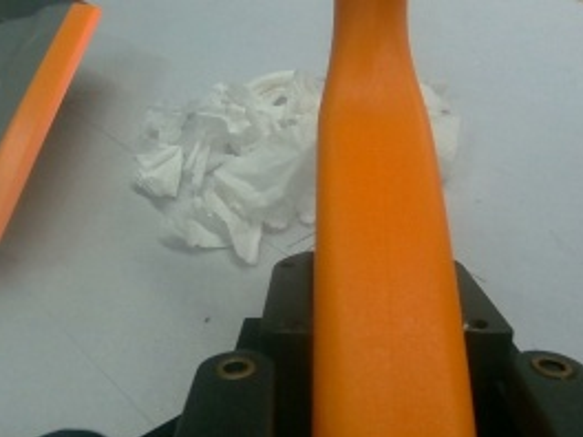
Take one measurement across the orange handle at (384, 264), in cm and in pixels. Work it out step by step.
Actual size ≈ 2.3 cm
Opposite edges: (316, 264), (451, 264)
Size in pixels = 451 − 316 = 135 px
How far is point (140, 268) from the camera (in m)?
0.231
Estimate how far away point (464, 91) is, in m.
0.294
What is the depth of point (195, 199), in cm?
24.4
